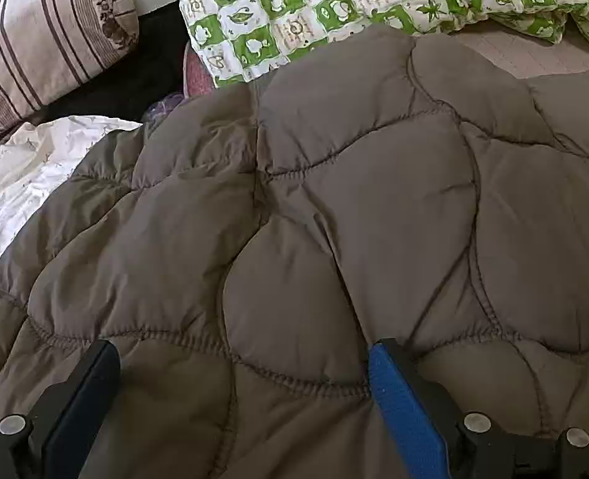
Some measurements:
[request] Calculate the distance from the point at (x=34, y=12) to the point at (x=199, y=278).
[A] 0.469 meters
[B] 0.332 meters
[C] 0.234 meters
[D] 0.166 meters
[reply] A
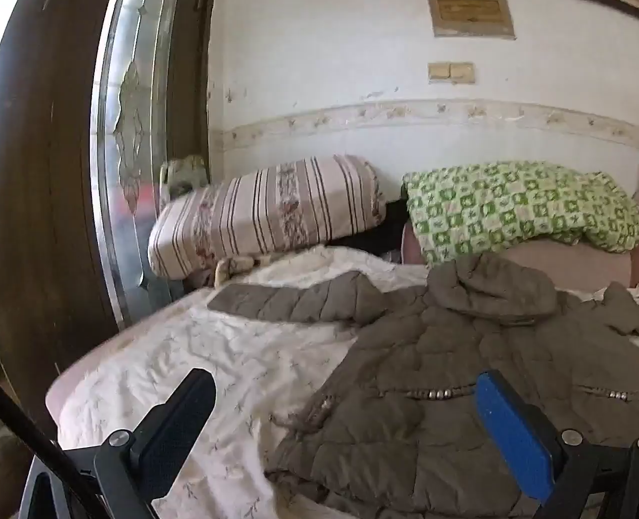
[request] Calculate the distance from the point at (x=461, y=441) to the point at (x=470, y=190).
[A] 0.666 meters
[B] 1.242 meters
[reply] A
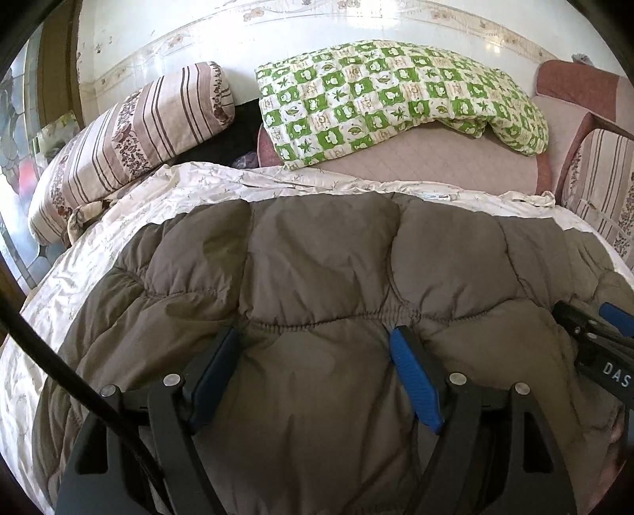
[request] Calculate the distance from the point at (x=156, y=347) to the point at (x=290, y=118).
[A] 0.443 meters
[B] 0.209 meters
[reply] A
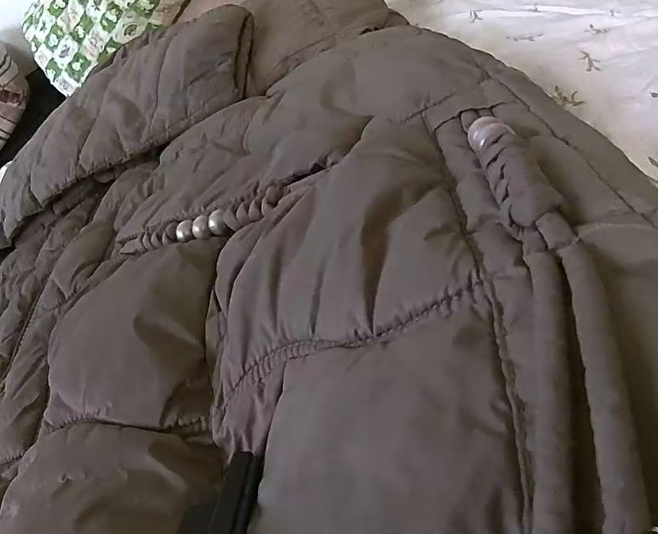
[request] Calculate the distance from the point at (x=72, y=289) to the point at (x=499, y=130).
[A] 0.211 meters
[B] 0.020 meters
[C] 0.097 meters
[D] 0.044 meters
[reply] A
